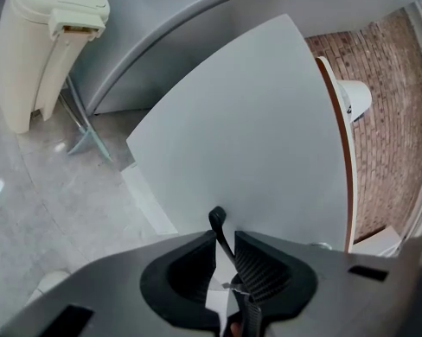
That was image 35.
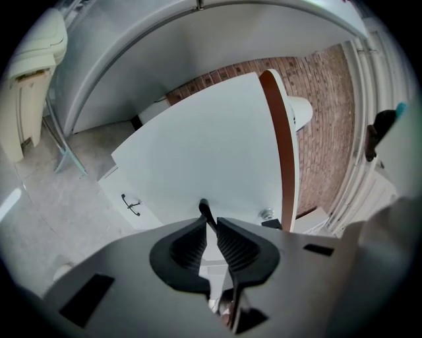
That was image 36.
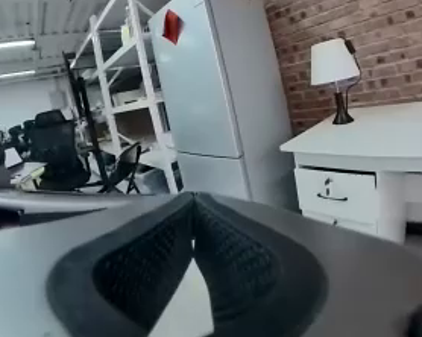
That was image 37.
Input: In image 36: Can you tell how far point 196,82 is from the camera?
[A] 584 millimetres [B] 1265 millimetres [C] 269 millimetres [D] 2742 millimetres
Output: [A] 584 millimetres
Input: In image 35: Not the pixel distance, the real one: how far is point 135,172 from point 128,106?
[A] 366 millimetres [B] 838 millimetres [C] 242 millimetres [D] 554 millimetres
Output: [A] 366 millimetres
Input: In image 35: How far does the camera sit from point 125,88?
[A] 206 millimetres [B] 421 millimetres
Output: [B] 421 millimetres
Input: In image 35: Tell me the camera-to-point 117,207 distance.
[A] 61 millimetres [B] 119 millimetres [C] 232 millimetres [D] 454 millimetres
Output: [D] 454 millimetres
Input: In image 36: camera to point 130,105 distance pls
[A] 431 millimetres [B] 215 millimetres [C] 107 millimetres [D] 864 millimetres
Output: [A] 431 millimetres
